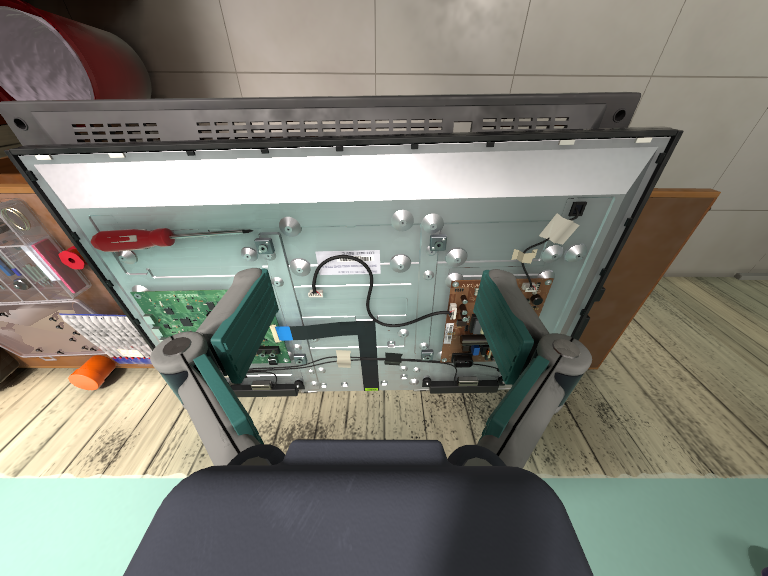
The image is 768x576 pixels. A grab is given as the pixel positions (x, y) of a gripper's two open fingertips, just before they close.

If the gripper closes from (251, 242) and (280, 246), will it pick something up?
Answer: Yes

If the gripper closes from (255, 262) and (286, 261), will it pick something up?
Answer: No

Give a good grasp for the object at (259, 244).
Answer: [[250, 249], [283, 248]]

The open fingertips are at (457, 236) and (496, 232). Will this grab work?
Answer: No

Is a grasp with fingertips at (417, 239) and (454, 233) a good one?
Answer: Yes

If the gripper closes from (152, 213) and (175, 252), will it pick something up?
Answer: Yes

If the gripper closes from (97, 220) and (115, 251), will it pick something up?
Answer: No

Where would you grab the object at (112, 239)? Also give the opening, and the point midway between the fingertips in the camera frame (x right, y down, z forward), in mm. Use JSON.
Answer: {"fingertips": [[147, 208], [171, 257]], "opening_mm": 64, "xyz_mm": [-269, -64, 344]}

